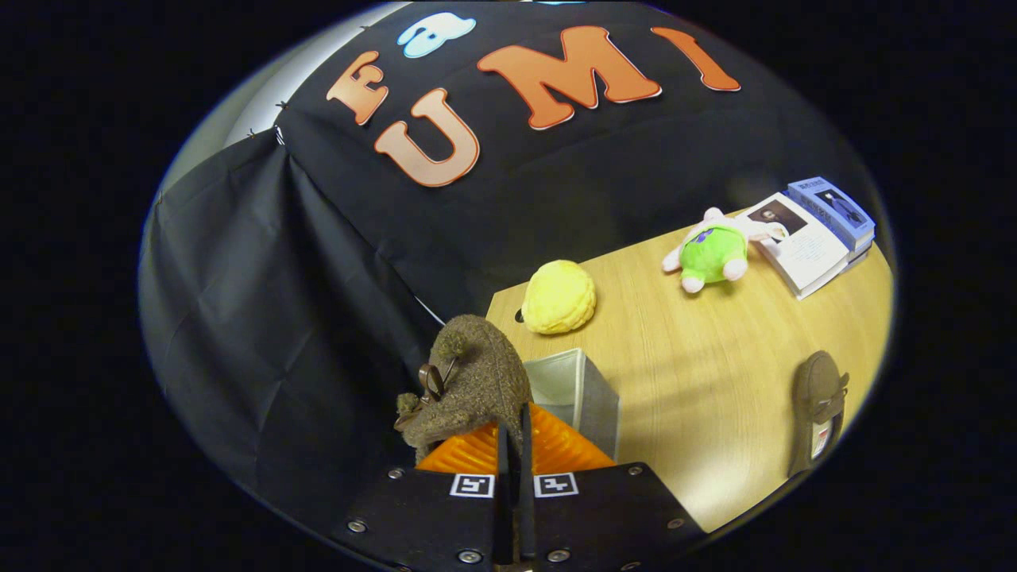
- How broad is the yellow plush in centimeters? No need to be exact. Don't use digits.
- fourteen centimetres
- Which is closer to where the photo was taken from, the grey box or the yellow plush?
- the grey box
